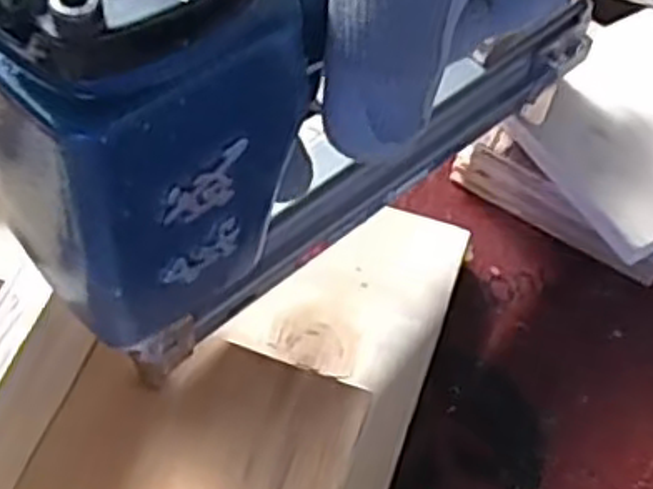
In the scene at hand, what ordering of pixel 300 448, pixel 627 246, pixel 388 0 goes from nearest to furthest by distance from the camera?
pixel 388 0, pixel 300 448, pixel 627 246

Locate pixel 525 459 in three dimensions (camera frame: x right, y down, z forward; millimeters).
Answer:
(70, 76, 341)

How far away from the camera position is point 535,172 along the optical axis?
0.366m

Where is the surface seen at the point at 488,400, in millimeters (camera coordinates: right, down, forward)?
(60, 57, 353)

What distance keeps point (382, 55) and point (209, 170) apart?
0.047 meters

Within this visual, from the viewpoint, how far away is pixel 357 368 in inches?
13.38

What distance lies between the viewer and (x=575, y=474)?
13.32 inches

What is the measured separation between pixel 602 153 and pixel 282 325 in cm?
13.7

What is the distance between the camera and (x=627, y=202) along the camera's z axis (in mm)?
346

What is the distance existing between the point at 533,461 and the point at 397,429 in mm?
52

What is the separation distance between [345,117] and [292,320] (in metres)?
0.143

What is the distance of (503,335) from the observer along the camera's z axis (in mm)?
367

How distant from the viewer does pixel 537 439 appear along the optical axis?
0.346 metres

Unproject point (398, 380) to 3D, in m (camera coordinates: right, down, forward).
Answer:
(0.026, 0.048, 0.339)

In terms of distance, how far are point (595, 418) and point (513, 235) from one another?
0.080 meters

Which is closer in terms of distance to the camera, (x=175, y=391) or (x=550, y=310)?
(x=175, y=391)

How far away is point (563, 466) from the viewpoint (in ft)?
1.115

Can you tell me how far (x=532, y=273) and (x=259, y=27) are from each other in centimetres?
23.8

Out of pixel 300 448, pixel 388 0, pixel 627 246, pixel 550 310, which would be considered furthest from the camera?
pixel 550 310

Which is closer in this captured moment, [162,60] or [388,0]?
[162,60]

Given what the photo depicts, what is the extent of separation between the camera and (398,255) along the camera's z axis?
1.188 feet

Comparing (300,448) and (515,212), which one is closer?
(300,448)

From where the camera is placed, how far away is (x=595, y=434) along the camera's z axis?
1.136 ft
